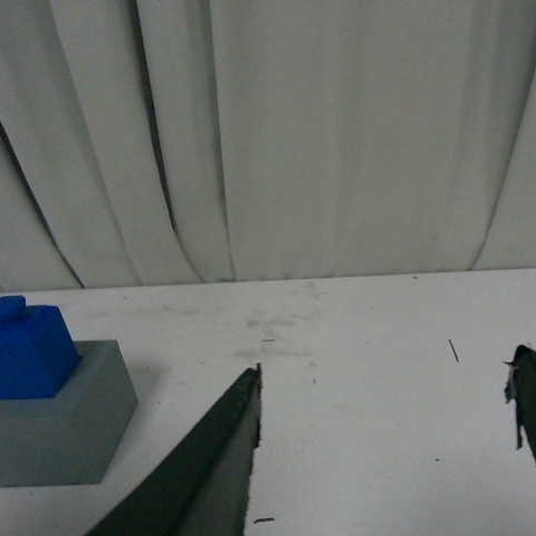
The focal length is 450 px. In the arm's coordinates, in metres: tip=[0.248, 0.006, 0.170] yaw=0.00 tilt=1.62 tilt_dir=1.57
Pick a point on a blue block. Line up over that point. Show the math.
Blue block: at (25, 354)
Where the gripper would land: below the picture
Error right in the picture: about -0.233 m
Error up in the picture: about 0.175 m
Picture right, in the arm's axes = (cos(yaw), sin(yaw)) = (cos(0.00), sin(0.00)) = (1.000, 0.000)
Picture up, in the arm's axes = (-sin(yaw), cos(yaw)) = (0.000, 1.000)
Move = error right * picture right + error up * picture up = -0.233 * (1.000, 0.000) + 0.175 * (0.000, 1.000) = (-0.233, 0.175) m
New position = tip + move = (0.248, 0.006) + (-0.233, 0.175) = (0.015, 0.181) m
Length of the move = sqrt((-0.233)^2 + 0.175^2) = 0.291 m
Lined up already (within 0.02 m)? 0.291 >= 0.02, so no
